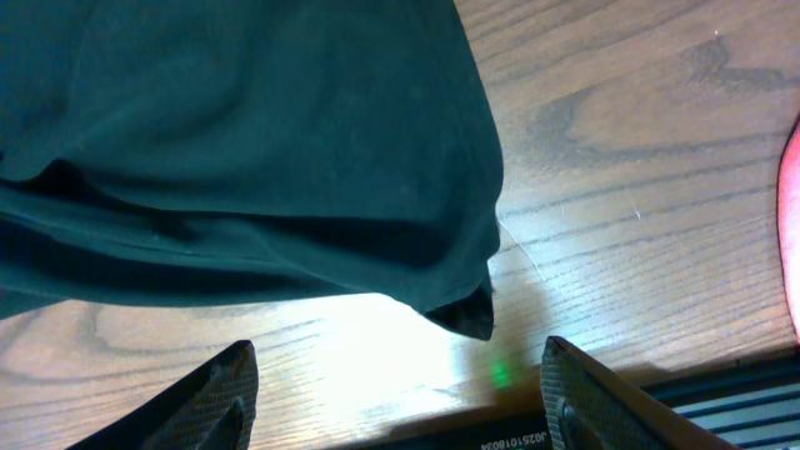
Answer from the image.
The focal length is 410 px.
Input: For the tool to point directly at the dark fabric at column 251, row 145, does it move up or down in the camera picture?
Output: up
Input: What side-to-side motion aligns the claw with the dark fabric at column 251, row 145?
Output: 7.4cm to the left
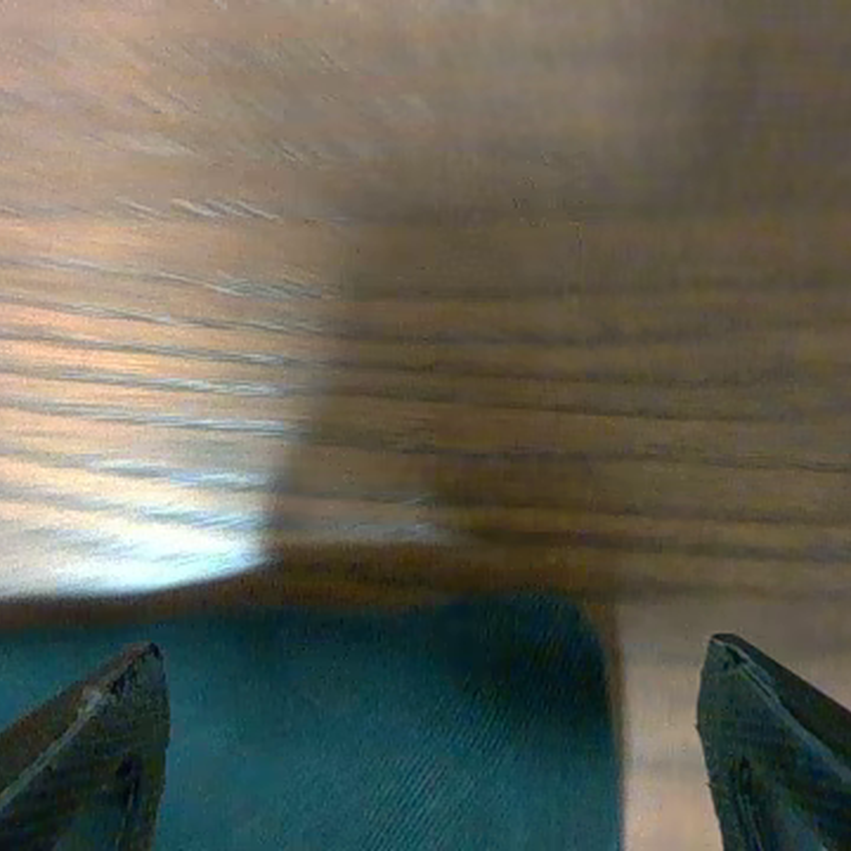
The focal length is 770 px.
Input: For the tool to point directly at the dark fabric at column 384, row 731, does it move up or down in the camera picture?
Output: down
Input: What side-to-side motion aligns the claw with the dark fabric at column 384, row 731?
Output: 0.7cm to the left
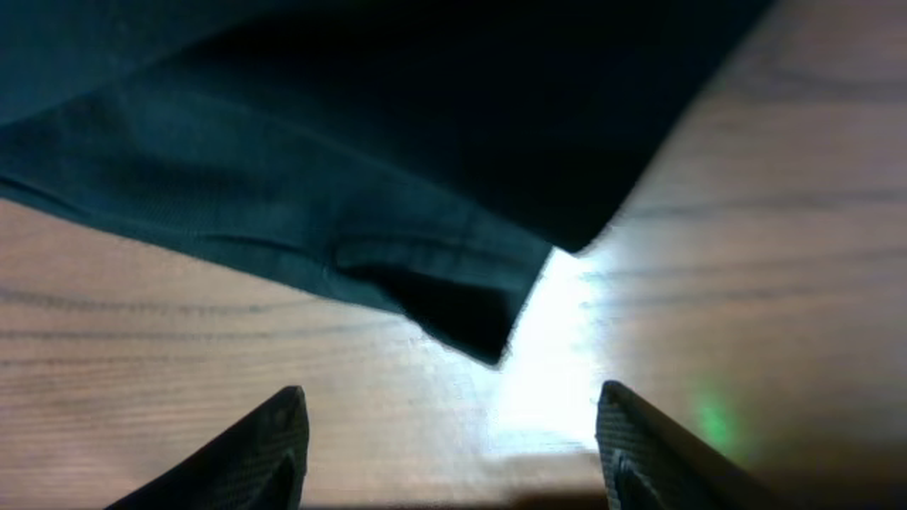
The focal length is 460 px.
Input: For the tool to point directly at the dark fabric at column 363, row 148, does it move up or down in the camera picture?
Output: up
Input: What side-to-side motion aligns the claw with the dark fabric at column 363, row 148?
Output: 2.0cm to the left
